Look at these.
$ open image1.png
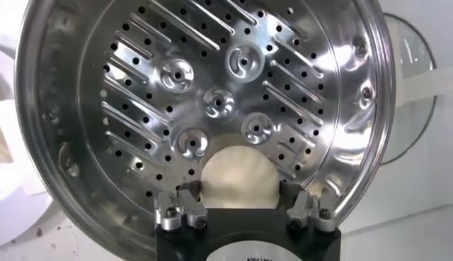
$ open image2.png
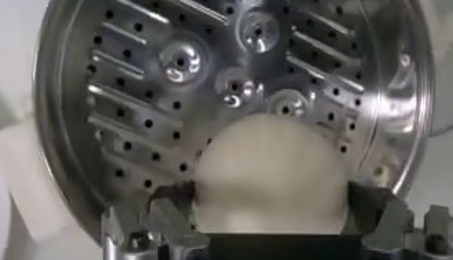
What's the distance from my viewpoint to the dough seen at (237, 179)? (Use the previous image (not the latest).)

21.9 cm

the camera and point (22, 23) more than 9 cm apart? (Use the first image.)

yes

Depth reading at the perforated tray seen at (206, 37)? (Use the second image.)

37.4 cm

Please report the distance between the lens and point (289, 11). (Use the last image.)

38.6 cm

